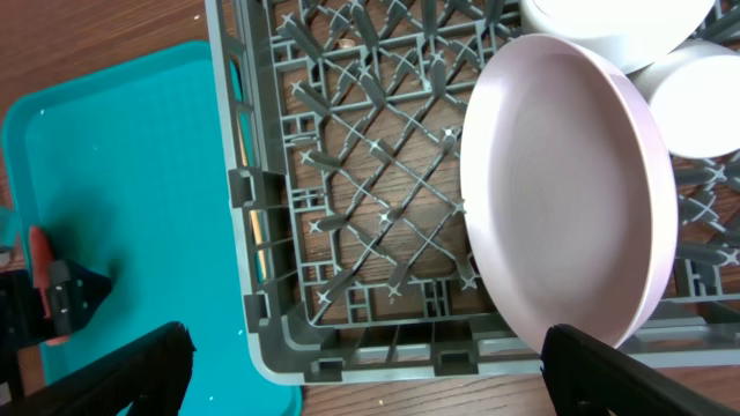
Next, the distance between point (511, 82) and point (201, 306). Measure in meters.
Approx. 0.362 m.
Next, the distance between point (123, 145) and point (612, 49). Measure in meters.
Approx. 0.462 m.
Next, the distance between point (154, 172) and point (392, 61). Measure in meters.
Approx. 0.279 m.
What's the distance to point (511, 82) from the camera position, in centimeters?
Approx. 23.9 cm.
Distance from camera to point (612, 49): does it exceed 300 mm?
No.
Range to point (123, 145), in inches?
Approx. 16.3 in.
